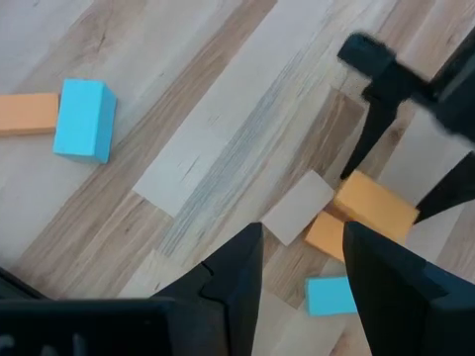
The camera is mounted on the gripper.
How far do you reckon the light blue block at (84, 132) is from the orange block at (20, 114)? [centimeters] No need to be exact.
6 centimeters
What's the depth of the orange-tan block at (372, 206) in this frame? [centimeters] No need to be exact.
25 centimeters
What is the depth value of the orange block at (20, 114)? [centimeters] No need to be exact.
25 centimeters
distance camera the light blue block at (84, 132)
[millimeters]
245 millimeters
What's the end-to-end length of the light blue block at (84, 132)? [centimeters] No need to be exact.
6 centimeters
